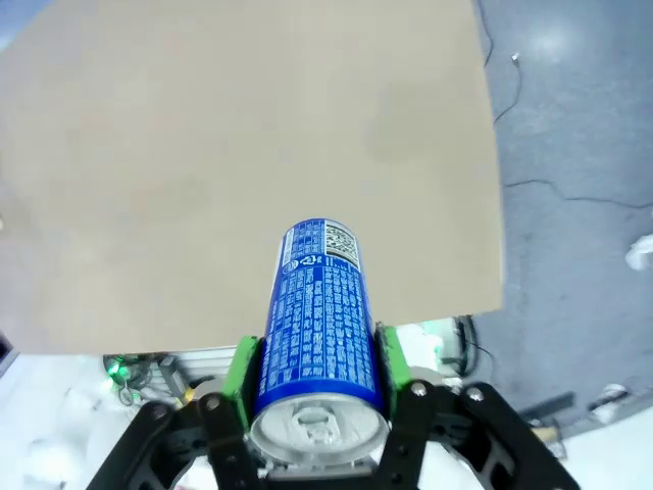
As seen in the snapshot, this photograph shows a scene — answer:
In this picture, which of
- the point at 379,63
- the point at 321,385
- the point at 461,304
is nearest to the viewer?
the point at 321,385

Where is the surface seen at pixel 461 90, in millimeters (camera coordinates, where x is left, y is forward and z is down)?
(-149, 341, -171)

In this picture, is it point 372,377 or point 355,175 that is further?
point 355,175

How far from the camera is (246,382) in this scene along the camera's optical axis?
135 millimetres

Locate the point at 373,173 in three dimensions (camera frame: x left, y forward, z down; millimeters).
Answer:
(-62, 408, -92)

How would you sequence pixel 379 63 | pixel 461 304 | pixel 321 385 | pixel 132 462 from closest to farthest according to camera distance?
pixel 132 462
pixel 321 385
pixel 379 63
pixel 461 304

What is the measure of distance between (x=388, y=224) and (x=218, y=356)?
42.2cm

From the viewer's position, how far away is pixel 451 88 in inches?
13.50

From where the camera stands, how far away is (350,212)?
1.433 feet

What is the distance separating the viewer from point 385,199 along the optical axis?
423 millimetres

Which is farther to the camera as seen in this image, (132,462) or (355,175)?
(355,175)

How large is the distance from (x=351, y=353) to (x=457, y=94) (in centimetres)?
31.9

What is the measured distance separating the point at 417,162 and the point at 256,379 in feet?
1.054

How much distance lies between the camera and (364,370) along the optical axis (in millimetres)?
134

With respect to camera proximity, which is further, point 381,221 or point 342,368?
point 381,221

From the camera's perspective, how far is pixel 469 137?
0.362 m

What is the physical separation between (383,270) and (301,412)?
1.184ft

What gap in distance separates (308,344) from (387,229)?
1.053 feet

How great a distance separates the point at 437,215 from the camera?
1.364 feet

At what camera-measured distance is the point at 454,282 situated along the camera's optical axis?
0.451 metres

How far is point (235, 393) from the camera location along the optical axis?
0.406 ft

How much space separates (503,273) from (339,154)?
0.250 meters

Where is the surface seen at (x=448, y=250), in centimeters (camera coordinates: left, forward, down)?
(-15.8, 43.3, -0.5)
